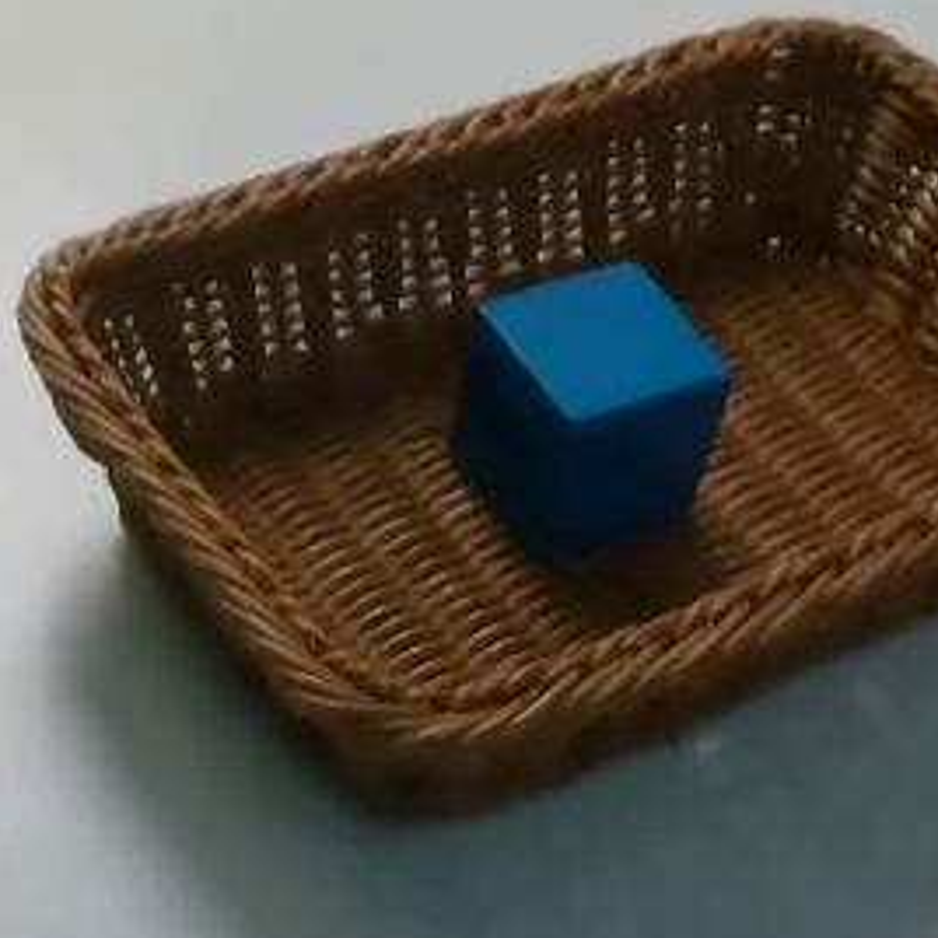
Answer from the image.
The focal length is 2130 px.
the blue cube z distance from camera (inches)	21.1
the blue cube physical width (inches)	3.1
